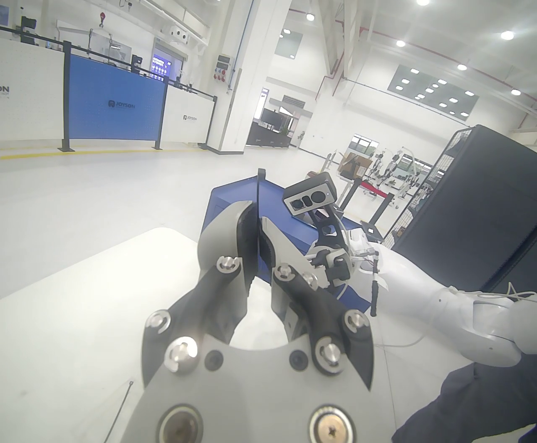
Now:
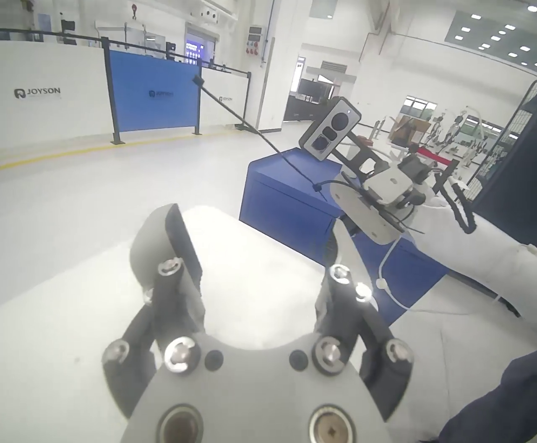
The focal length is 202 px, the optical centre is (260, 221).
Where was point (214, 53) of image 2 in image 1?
[181, 72]
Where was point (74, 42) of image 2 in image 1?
[33, 42]
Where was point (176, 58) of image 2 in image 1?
[141, 72]
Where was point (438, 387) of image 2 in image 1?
[383, 400]
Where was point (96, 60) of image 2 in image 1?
[55, 64]
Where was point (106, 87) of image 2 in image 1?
[61, 91]
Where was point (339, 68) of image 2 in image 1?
[298, 103]
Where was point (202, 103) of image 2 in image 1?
[165, 119]
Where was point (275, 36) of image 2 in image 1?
[242, 67]
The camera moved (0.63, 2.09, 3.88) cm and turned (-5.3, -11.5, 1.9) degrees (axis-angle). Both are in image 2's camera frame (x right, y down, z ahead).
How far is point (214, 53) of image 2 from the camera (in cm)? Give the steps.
Match in image 1: (181, 72)
Lens distortion: too large to triangulate
Depth by eye ≈ 442.9 cm
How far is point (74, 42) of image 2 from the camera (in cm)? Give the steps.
Match in image 1: (33, 42)
Lens distortion: too large to triangulate
Depth by eye ≈ 201.3 cm
